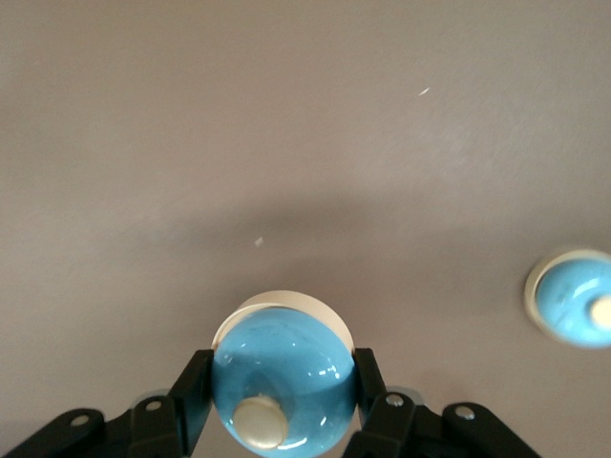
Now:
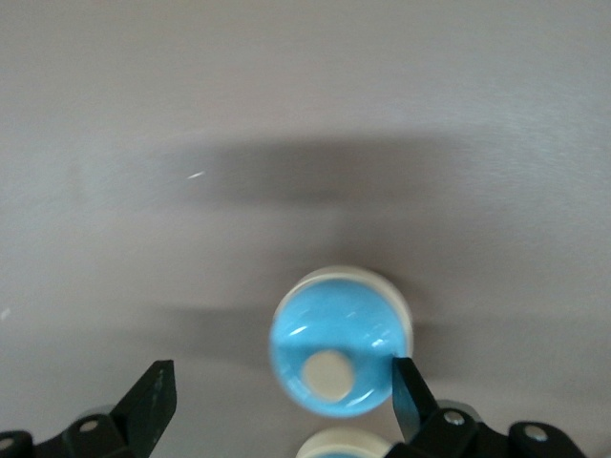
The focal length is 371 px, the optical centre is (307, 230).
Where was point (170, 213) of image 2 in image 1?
[403, 124]
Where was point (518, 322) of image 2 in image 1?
out of view
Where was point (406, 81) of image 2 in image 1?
out of view
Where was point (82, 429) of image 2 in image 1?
on the gripper
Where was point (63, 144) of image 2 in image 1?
[308, 94]
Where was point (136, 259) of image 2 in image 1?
[377, 166]
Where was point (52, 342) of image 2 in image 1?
[305, 254]
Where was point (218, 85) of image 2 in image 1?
[433, 27]
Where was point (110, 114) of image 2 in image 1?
[347, 64]
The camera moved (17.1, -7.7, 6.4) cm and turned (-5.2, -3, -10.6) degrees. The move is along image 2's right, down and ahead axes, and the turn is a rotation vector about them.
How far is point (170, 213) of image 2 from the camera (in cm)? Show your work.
Same point in image 1: (403, 124)
Lens distortion: small
Without the rotation = (403, 124) rotated by (5.2, 3, 10.6) degrees = (449, 107)
Shift in x = 449 - 170 = 279 px
Pixels from centre = 449 - 307 = 142 px
Depth = (focal length × move right - pixels from centre × move ahead) / shift = (371 × 17.1 - 142 × 6.4) / 279 = (6344.1 - 908.8) / 279 = 5435.3 / 279 = 19.5 cm
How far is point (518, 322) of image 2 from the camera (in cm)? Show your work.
Same point in image 1: out of view, so can't triangulate
Depth ≈ 15.7 cm
